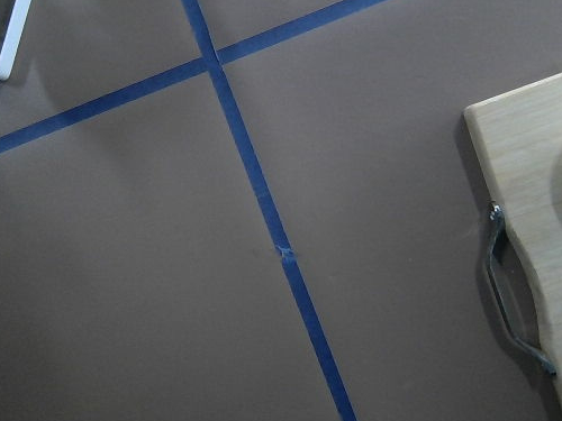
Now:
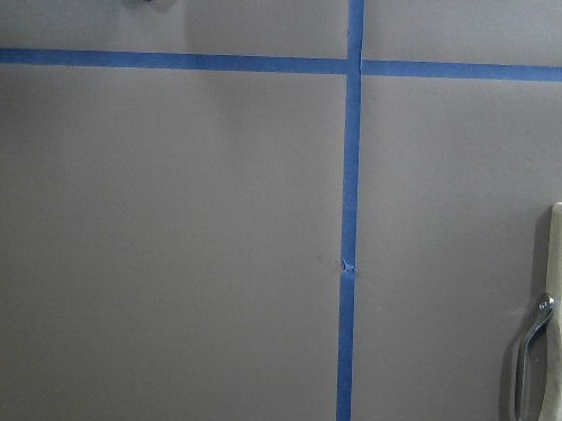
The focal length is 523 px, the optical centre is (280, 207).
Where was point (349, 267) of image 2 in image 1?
[285, 251]
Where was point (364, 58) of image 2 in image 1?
[218, 48]
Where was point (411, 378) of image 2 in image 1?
[390, 335]
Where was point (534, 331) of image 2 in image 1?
[493, 244]
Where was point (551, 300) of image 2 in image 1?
[496, 207]
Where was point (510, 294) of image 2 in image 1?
[457, 216]
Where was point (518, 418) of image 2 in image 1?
[514, 337]
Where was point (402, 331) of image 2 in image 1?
[363, 293]
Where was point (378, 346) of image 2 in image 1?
[344, 315]
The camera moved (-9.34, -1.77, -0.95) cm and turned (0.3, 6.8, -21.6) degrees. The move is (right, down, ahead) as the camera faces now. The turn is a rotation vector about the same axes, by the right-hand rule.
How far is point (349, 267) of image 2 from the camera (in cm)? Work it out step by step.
In image 1: (285, 251)
Lens distortion: small
Without the rotation = (285, 251) rotated by (-0.3, -6.8, 21.6) degrees = (207, 241)
Disparity in x = 207 - 349 = -142 px
Pixels from centre = 207 - 280 = -73 px
Depth = (focal length × move right - pixels from centre × move ahead) / disparity = (523 × (-9.34) - (-73) × (-0.95)) / (-142) = (-4884.82 - 69.35) / (-142) = -4954.17 / (-142) = 34.9 cm
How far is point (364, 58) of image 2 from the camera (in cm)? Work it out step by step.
In image 1: (218, 48)
Lens distortion: small
Without the rotation = (218, 48) rotated by (-0.3, -6.8, 21.6) degrees = (219, 25)
Disparity in x = 219 - 364 = -145 px
Pixels from centre = 219 - 280 = -61 px
Depth = (focal length × move right - pixels from centre × move ahead) / disparity = (523 × (-9.34) - (-61) × (-0.95)) / (-145) = (-4884.82 - 57.95) / (-145) = -4942.77 / (-145) = 34.1 cm
